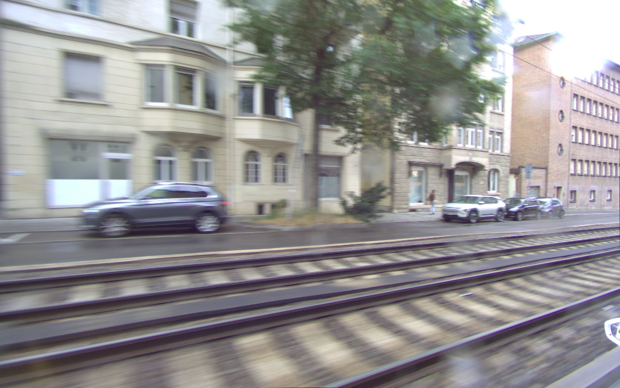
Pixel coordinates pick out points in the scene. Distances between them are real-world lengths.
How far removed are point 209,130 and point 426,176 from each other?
15.5 meters

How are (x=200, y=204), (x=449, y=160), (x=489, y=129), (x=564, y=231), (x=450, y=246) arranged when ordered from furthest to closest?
(x=489, y=129) > (x=449, y=160) > (x=564, y=231) > (x=200, y=204) > (x=450, y=246)

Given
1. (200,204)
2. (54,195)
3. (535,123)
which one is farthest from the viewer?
(535,123)

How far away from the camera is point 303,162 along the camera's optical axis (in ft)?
59.7

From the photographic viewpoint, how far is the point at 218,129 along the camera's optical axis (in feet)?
50.2

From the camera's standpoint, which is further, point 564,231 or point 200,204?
point 564,231

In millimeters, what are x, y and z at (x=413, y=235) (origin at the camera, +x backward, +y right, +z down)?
(-10302, 3285, 1220)

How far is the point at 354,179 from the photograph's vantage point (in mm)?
19764

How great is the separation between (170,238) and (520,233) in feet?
41.0

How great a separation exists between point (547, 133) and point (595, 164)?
12934 mm

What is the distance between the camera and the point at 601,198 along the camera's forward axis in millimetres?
39632

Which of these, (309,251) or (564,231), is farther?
(564,231)

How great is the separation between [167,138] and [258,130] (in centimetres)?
422

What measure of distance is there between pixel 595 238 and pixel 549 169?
83.2 ft

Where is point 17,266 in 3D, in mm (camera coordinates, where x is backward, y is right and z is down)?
(-11640, -10775, 2470)

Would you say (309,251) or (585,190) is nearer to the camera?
(309,251)

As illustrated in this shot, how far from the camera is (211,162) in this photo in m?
15.4

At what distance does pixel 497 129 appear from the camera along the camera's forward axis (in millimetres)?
27443

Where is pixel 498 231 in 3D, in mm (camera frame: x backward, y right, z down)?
(-12526, 7315, 1345)

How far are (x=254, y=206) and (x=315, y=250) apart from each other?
361 inches

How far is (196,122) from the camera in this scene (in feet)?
47.3

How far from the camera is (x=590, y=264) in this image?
7519 millimetres

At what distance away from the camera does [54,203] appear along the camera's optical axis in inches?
491
